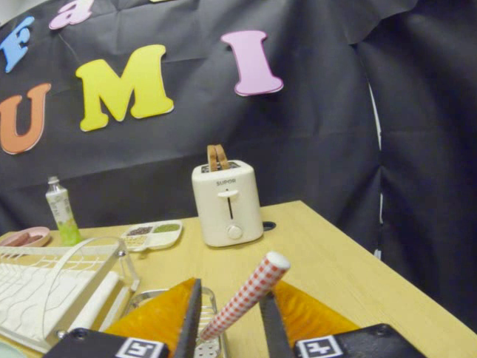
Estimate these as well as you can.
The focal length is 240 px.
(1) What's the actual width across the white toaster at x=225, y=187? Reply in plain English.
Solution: Side to side, the width of the white toaster at x=225, y=187 is about 12.4 cm.
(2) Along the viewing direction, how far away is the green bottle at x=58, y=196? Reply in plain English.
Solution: The green bottle at x=58, y=196 lies at roughly 50.4 cm from the camera.
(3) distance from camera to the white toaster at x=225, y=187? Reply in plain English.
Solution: The white toaster at x=225, y=187 has a depth from the camera of 44.9 cm.
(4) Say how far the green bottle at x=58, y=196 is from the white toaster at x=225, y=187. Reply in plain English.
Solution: The 3D distance between the green bottle at x=58, y=196 and the white toaster at x=225, y=187 comes to 44.8 cm.
